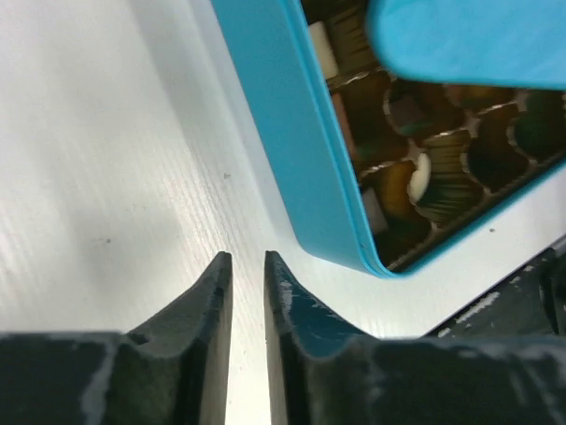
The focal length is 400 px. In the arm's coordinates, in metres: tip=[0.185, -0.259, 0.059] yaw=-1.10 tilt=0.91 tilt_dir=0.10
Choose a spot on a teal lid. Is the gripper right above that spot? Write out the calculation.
Teal lid: pixel (550, 35)
Where the gripper would land: (201, 241)
Error right in the image ≈ 0.122 m
Error up in the image ≈ 0.088 m
Image right, in the arm's axes = (cos(yaw), sin(yaw)) = (cos(-1.10), sin(-1.10)) = (0.454, -0.891)
Image up, in the arm's axes = (-sin(yaw), cos(yaw)) = (0.891, 0.454)
Move = error right × image right + error up × image up = 0.122 × (0.454, -0.891) + 0.088 × (0.891, 0.454) = (0.134, -0.069) m
New position = tip + move = (0.185, -0.259) + (0.134, -0.069) = (0.319, -0.328) m
Distance to move = √(0.134² + (-0.069)²) = 0.151 m
Lined up (within 0.02 m)? 0.151 ≥ 0.02, so no
